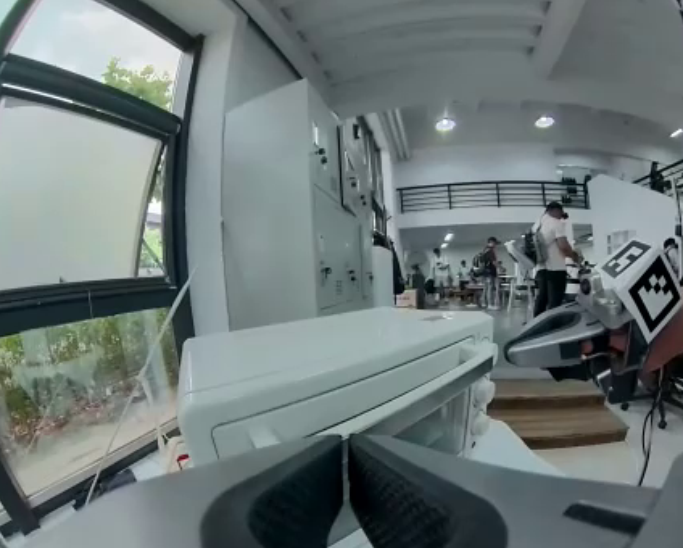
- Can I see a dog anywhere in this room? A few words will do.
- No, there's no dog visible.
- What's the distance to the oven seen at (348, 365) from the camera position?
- Roughly 0.195 m.
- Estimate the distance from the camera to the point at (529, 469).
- Somewhere near 0.284 m.
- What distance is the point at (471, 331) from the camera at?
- Somewhere near 0.314 m.
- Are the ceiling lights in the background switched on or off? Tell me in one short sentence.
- The ceiling lights are switched on.
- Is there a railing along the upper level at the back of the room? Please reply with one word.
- Yes
